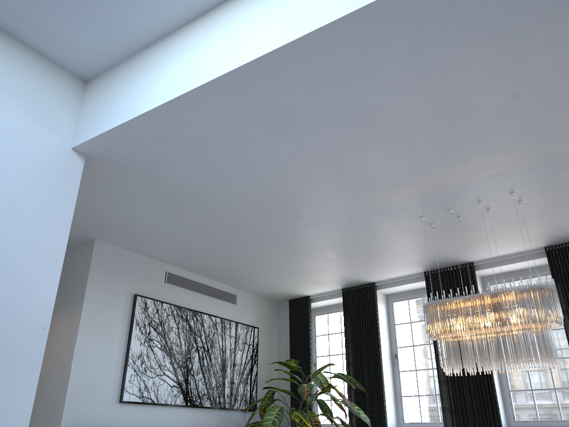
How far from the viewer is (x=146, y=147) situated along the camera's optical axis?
13.5 feet

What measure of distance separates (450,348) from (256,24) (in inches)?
138

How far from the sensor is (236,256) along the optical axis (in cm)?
657

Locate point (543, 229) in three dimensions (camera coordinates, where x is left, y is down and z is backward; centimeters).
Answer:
(-299, 41, -570)

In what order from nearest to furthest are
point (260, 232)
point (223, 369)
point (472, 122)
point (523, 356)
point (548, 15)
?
point (548, 15), point (472, 122), point (523, 356), point (260, 232), point (223, 369)

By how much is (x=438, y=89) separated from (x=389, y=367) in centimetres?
522

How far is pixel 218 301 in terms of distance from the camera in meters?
7.57

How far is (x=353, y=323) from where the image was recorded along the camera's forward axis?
302 inches

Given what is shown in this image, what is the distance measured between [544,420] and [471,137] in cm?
413

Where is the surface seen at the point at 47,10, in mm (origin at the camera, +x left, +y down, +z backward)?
(1775, -1373, -3687)

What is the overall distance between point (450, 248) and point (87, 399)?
4638 millimetres

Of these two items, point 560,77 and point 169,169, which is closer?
point 560,77

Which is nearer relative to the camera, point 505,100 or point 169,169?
point 505,100

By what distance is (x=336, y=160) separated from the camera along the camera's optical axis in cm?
430

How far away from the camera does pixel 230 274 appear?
734 cm

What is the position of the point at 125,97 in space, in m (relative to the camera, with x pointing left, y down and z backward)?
(1.26, -0.76, -3.92)

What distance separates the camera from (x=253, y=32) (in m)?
3.26

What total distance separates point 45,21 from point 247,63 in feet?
5.83

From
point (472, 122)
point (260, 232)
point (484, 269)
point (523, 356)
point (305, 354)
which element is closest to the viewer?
point (472, 122)

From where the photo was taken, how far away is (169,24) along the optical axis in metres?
3.81

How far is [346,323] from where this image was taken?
773 cm

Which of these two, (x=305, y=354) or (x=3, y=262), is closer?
(x=3, y=262)

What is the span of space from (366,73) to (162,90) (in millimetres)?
1494
